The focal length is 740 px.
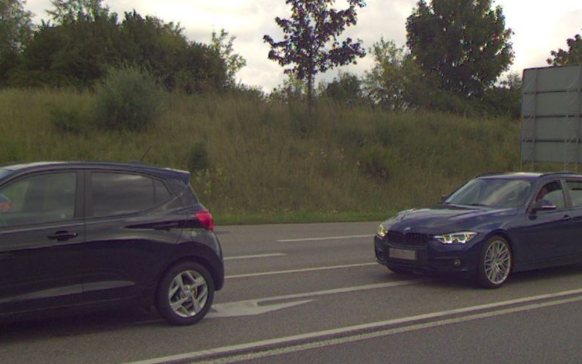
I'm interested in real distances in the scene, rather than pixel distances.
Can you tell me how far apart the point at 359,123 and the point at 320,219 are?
1264 cm

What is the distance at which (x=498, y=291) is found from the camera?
28.4 ft

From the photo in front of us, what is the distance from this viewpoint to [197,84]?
3634 centimetres

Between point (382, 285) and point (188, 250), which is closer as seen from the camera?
point (188, 250)

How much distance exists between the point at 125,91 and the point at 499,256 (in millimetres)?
19780

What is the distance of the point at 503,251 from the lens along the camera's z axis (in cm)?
953

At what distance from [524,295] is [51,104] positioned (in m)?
20.6

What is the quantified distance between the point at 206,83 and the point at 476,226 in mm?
27713

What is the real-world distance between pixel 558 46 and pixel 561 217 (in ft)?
146

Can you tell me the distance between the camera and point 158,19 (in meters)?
40.0

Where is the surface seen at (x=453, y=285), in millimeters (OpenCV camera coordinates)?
(1987, 1219, 9039)

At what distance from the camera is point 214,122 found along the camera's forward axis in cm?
2832

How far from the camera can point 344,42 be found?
2938 cm

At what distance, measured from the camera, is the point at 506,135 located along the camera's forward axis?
35.5m

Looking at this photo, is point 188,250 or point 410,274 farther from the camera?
point 410,274

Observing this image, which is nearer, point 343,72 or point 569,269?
point 569,269

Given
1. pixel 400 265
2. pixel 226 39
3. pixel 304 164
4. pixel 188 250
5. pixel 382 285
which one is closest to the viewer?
pixel 188 250

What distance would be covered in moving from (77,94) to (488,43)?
2412 centimetres

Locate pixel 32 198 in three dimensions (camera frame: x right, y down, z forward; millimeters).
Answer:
(-2625, 162, 7485)

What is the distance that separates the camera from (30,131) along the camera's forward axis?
25300mm

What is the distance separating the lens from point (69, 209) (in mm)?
6322

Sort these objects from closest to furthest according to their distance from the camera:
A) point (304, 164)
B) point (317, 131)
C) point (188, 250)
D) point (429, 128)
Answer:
point (188, 250) → point (304, 164) → point (317, 131) → point (429, 128)

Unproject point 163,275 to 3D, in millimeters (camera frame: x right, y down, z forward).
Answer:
(-1175, 831, 6841)
